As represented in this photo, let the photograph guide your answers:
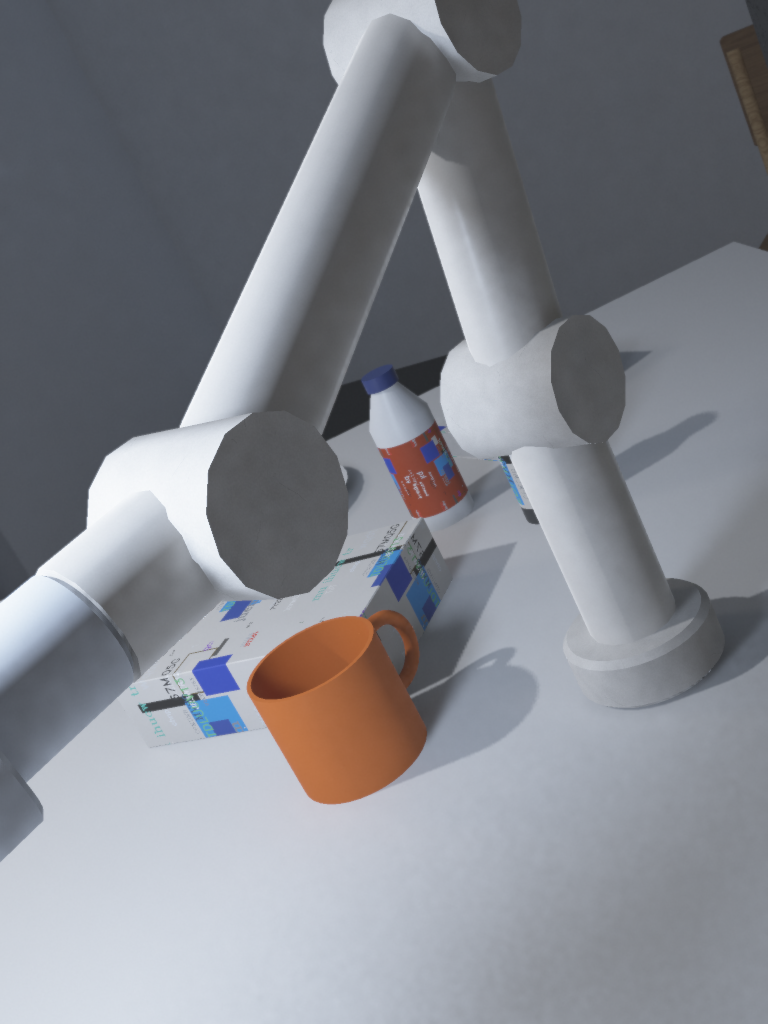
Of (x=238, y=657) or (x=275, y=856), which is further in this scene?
(x=238, y=657)

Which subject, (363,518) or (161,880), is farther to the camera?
(363,518)

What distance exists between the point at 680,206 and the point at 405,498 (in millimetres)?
3130

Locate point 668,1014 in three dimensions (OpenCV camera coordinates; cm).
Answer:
(12.0, 21.2, 51.8)

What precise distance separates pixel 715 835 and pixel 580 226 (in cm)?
371.1

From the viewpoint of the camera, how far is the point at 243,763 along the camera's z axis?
87.2 cm

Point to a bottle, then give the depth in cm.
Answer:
(415, 452), 105.8 cm

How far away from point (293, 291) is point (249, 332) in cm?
2.7

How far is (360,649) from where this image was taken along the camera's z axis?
32.13 inches

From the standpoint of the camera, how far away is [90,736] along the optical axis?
3.376 ft

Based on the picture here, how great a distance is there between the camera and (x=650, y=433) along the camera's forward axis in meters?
1.068

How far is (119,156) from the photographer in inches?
186.85

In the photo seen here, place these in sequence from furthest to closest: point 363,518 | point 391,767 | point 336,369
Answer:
1. point 363,518
2. point 391,767
3. point 336,369

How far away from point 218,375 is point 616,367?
273mm

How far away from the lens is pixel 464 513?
3.564ft

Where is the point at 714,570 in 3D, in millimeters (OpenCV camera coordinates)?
(221, 39, 818)

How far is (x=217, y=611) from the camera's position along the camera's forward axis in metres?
0.981

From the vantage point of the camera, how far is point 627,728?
70.7cm
